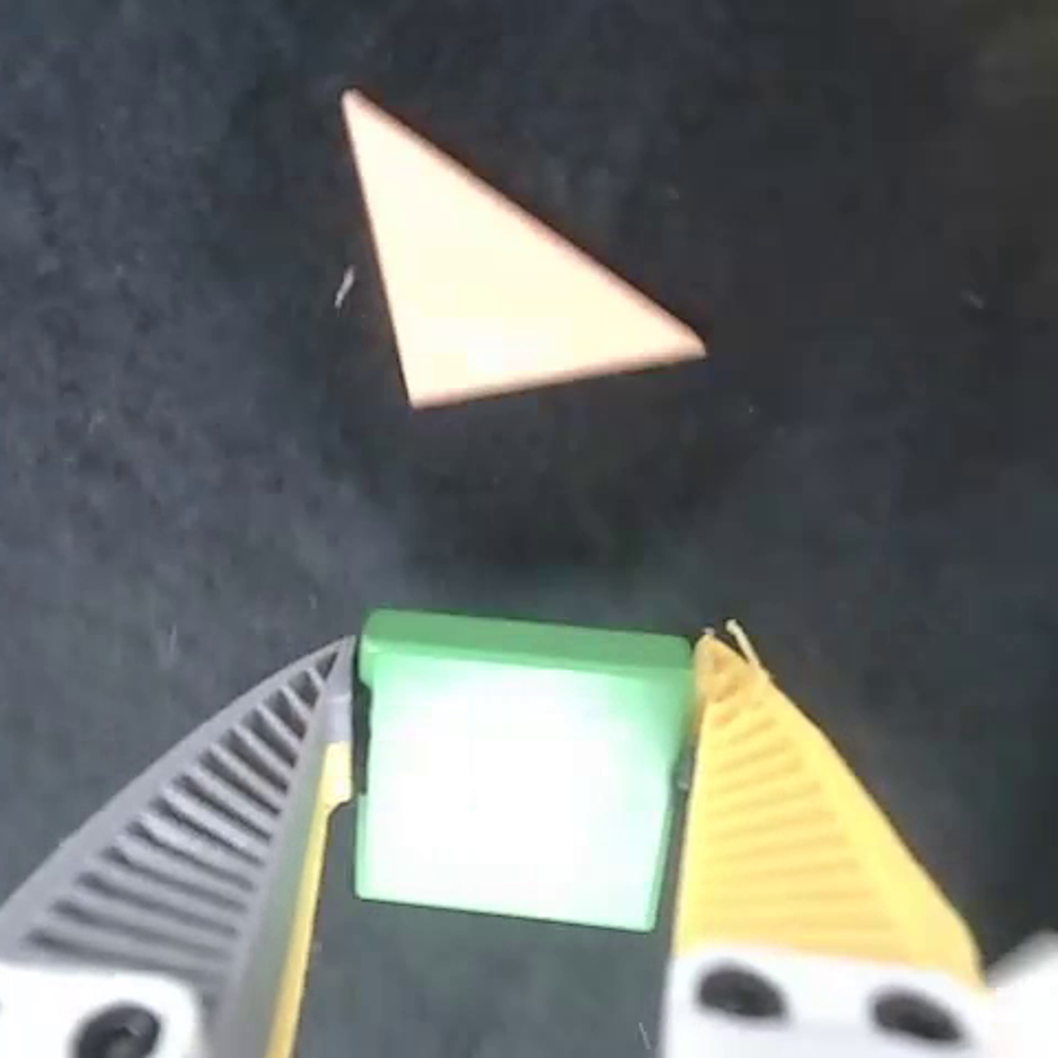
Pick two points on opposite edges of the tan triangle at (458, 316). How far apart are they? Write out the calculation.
Physical size: about 2.8 cm
Opposite edges: (407, 389), (530, 216)
Size in the image = sqrt((530 - 407)^2 + (389 - 216)^2) = 212 px
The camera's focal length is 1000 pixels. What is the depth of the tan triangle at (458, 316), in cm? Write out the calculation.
Distance from the camera = focal length * physical size / size in the image = 1000 * 2.8 / 212 = 13.2 cm
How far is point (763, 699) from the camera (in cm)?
11.7
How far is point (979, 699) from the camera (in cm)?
18.6
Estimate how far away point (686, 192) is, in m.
0.130
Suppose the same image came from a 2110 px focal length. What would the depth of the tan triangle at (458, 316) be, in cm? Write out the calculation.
Distance from the camera = focal length * physical size / size in the image = 2110 * 2.8 / 212 = 27.9 cm
